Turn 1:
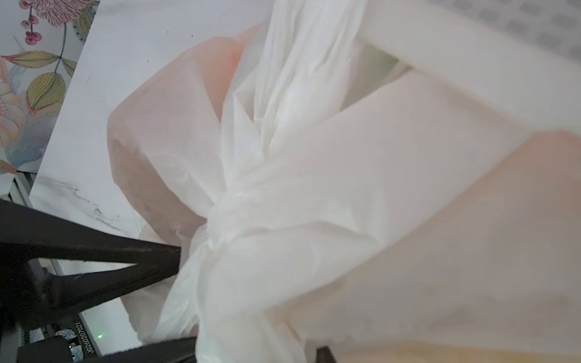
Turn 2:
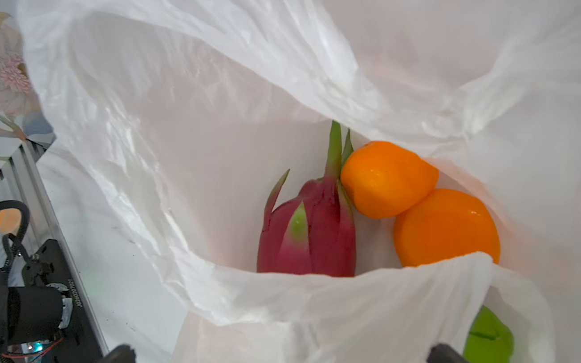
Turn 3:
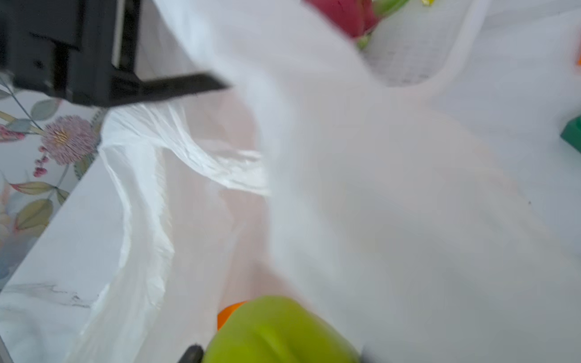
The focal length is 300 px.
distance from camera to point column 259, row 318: 0.083 meters.
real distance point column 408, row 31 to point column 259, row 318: 0.399 meters.
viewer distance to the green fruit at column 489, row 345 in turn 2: 0.194 meters.
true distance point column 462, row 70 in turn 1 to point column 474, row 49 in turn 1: 0.007 meters.
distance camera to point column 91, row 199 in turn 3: 0.481 meters.
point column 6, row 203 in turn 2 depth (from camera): 0.373 meters.
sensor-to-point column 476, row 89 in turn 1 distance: 0.087 meters.
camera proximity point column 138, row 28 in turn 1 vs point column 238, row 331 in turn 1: Point column 238, row 331 in turn 1.
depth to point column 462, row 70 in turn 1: 0.088 meters.
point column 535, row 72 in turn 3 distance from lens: 0.309 meters.
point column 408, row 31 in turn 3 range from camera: 0.385 meters.
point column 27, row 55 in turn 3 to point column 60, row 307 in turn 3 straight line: 0.418 meters.
